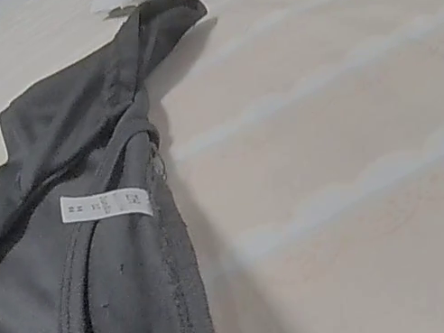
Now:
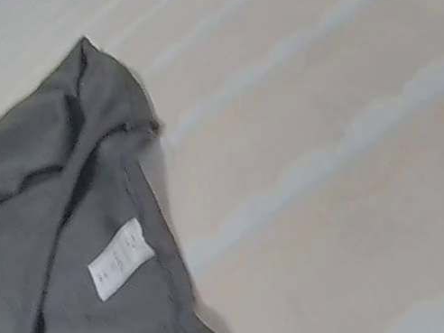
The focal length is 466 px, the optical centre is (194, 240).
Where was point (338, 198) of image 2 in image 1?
[272, 283]
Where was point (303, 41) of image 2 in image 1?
[274, 108]
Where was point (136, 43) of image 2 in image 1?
hidden
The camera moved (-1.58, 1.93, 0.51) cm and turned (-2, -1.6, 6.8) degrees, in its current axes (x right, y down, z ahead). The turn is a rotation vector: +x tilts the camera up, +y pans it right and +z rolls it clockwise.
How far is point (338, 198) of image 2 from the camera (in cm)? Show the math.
In image 1: (272, 283)
Lens distortion: small
Corrected for the turn = (272, 283) rotated by (2, 1.6, -6.8) degrees = (289, 257)
Shift in y = 257 − 198 = 59 px
Pixels from centre = 257 − 240 = 17 px
Depth = (focal length × move down − pixels from centre × move ahead) ÷ shift = (466 × 1.93 − 17 × 0.51) ÷ 59 = (899.38 − 8.67) ÷ 59 = 890.71 ÷ 59 = 15.1 cm
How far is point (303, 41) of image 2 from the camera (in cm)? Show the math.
In image 1: (274, 108)
Lens distortion: too large to triangulate
Depth ≈ 20.7 cm
